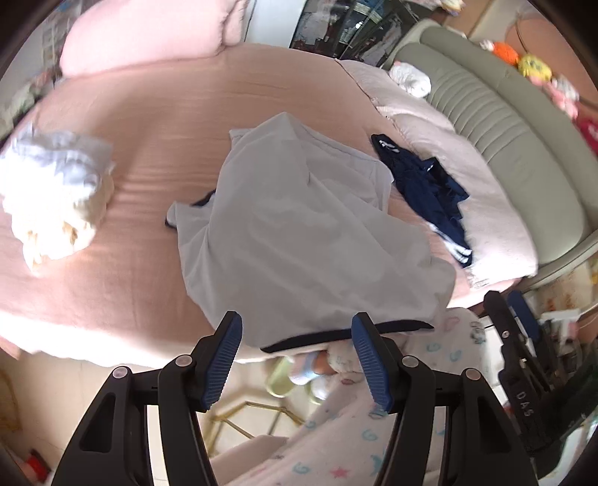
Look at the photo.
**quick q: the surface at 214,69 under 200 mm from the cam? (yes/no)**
No.

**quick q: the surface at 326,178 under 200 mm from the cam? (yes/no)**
No.

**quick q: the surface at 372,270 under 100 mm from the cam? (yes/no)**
No.

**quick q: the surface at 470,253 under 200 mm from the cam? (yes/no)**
No.

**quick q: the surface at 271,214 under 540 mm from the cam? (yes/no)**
Yes.

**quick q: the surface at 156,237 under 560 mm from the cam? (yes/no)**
Yes.

